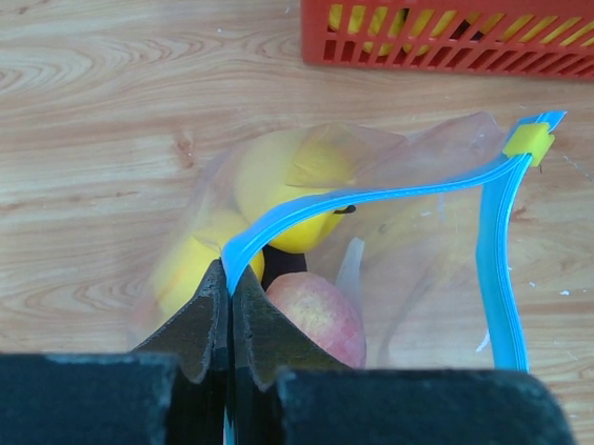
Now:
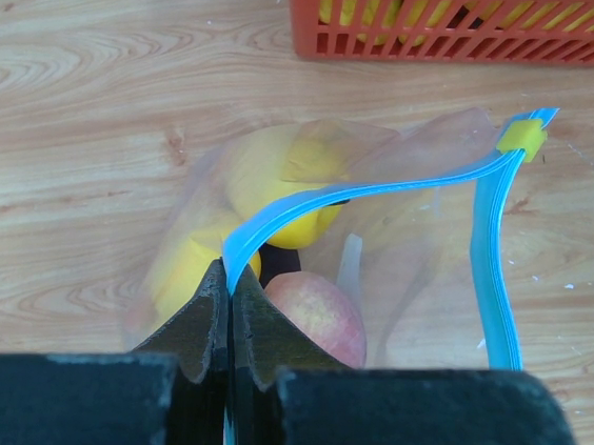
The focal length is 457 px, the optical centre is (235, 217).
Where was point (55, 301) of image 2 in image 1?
[61, 298]
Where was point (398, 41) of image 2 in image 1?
[403, 50]
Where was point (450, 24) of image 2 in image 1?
[453, 36]
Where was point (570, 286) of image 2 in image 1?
[566, 293]
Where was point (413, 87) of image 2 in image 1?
[415, 97]
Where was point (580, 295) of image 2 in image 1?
[576, 301]
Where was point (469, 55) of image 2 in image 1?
[470, 66]
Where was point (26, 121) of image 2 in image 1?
[38, 121]
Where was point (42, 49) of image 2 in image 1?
[55, 52]
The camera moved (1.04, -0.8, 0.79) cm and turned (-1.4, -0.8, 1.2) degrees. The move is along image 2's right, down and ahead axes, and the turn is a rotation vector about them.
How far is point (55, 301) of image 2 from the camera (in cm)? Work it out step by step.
Same point in image 1: (61, 298)
Lens distortion: small
With the camera's turn undone = (61, 298) rotated by (1.4, 0.8, -1.2) degrees = (71, 290)
Disparity in x = 71 - 55 = 16 px
Pixels from centre = 71 - 235 = -164 px
Depth = (focal length · move right - pixels from centre · move ahead) / disparity = (457 · 1.04 - (-164) · 0.79) / 16 = (475.28 - (-129.56)) / 16 = 604.84 / 16 = 37.8 cm
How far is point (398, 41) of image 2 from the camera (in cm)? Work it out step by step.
Same point in image 1: (403, 50)
Lens distortion: small
With the camera's turn undone = (403, 50) rotated by (1.4, 0.8, -1.2) degrees = (408, 33)
Disparity in x = 408 - 398 = 10 px
Pixels from centre = 408 - 235 = 173 px
Depth = (focal length · move right - pixels from centre · move ahead) / disparity = (457 · 1.04 - 173 · 0.79) / 10 = (475.28 - 136.67) / 10 = 338.61 / 10 = 33.9 cm
